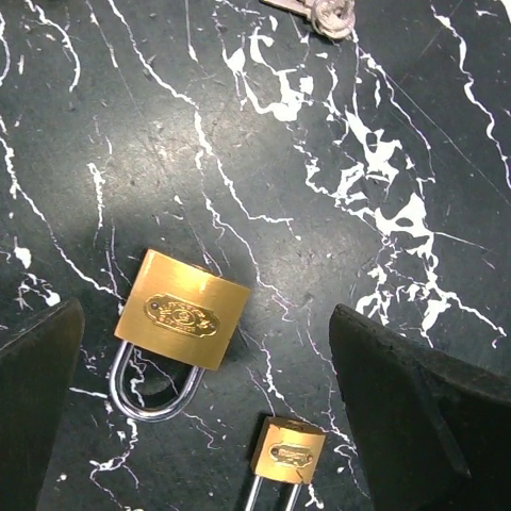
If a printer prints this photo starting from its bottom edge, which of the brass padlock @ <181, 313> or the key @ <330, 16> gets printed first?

the brass padlock

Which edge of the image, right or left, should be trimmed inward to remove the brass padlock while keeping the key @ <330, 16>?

left

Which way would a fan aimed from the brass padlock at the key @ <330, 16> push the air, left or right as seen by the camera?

right

